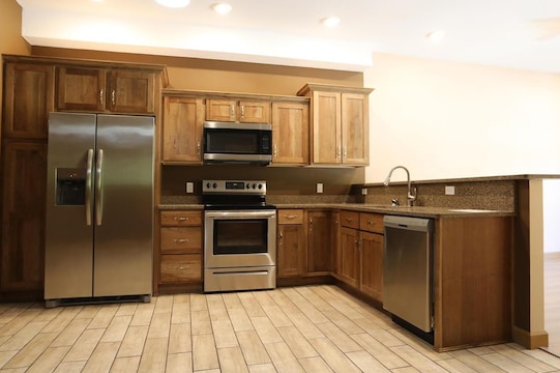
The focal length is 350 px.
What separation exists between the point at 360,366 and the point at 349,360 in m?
0.10

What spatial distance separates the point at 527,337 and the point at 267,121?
10.3 feet

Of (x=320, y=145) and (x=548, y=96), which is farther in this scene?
(x=548, y=96)

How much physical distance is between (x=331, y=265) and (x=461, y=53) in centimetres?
351

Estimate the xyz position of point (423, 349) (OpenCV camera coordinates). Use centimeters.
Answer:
(95, 107, 232)

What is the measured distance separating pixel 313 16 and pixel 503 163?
12.4 ft

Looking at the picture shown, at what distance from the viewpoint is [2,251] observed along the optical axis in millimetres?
3351

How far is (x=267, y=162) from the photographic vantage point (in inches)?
162

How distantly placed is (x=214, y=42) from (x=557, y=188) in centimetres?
575

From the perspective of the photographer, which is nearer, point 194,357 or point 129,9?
point 194,357

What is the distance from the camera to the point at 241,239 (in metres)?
3.89

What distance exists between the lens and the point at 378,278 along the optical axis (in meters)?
3.02

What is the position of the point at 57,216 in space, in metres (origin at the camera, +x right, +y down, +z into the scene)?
(-2.00, 0.26, 3.26)

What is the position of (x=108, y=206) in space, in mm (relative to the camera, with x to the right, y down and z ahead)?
(-1586, 185, 3333)

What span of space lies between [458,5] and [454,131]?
205 cm

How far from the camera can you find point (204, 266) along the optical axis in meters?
3.75

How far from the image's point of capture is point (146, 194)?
3415 mm

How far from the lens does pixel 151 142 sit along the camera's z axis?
3.43 metres

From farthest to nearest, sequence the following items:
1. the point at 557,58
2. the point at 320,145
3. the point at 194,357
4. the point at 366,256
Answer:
the point at 557,58 > the point at 320,145 > the point at 366,256 > the point at 194,357

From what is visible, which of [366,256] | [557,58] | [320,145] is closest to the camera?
[366,256]

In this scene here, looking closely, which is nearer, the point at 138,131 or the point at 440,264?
the point at 440,264

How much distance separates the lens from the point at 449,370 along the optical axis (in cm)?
203

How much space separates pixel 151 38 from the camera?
403 centimetres
